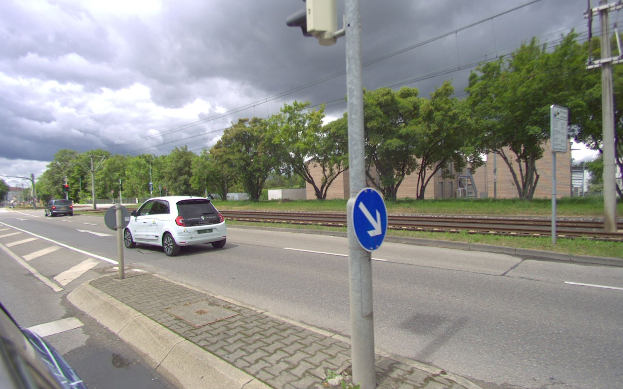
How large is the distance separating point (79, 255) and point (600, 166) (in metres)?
71.2

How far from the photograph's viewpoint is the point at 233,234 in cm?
838

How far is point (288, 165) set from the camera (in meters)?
30.4

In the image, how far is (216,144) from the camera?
108 feet

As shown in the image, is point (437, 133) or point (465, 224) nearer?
point (465, 224)

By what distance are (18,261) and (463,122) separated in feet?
65.0

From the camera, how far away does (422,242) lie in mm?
9020

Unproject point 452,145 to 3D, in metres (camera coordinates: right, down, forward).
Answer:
(9.44, -2.99, 20.91)

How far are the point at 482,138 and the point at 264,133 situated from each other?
1736 centimetres

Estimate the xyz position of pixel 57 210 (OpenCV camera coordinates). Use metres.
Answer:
(-23.48, 1.56, 30.52)

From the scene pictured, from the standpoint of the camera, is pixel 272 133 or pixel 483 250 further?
pixel 272 133

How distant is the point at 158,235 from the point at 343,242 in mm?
5208

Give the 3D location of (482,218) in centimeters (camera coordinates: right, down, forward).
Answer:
(829, 113, 1528)

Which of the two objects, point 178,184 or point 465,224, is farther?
point 178,184

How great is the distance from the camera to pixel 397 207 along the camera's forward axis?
20851mm

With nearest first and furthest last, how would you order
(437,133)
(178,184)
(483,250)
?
(483,250)
(437,133)
(178,184)

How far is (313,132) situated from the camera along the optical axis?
30370 millimetres

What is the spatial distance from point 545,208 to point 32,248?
2108 centimetres

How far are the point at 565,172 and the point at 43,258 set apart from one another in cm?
3721

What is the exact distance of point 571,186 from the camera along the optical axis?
29259 millimetres

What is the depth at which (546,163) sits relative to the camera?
30368 millimetres

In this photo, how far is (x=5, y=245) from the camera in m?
11.4

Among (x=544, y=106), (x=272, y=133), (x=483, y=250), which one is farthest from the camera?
(x=272, y=133)
